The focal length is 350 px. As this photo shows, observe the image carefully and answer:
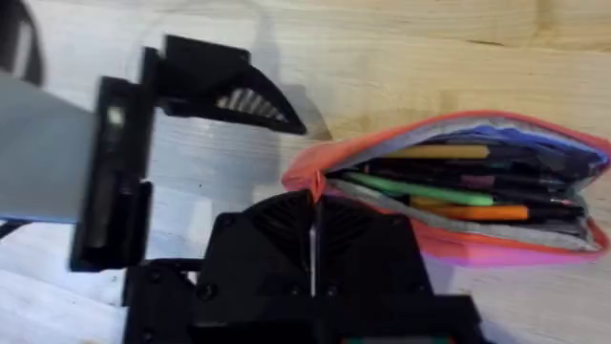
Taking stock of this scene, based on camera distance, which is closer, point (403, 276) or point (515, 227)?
point (403, 276)

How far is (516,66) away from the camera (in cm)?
29.3

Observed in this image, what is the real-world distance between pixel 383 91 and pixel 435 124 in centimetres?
11.4

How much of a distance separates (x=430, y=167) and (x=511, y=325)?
0.15m

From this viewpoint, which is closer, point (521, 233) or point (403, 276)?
point (403, 276)

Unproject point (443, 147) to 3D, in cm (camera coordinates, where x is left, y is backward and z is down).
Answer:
(-9.2, -24.2, -1.4)

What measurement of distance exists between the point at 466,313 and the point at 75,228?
0.18 m

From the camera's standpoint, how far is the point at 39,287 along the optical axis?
15.48 inches

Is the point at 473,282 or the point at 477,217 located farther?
the point at 473,282

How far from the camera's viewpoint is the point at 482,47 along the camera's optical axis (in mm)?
300

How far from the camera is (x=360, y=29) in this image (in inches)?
12.83

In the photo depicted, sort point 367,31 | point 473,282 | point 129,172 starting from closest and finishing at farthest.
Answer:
point 129,172 → point 473,282 → point 367,31

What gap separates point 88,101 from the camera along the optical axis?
1.286 ft

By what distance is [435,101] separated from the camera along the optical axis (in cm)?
30.7

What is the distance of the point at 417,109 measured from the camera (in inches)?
12.22

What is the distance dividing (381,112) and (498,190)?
11.8cm

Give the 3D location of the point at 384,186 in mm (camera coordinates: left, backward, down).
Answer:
(-51, -238, 13)

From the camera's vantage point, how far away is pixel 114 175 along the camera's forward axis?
0.603 ft

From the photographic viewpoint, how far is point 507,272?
0.29 m

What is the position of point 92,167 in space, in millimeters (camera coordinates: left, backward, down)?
(114, -182, 0)

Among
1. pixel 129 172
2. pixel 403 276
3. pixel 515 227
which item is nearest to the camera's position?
pixel 403 276

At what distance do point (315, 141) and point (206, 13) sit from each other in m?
0.18
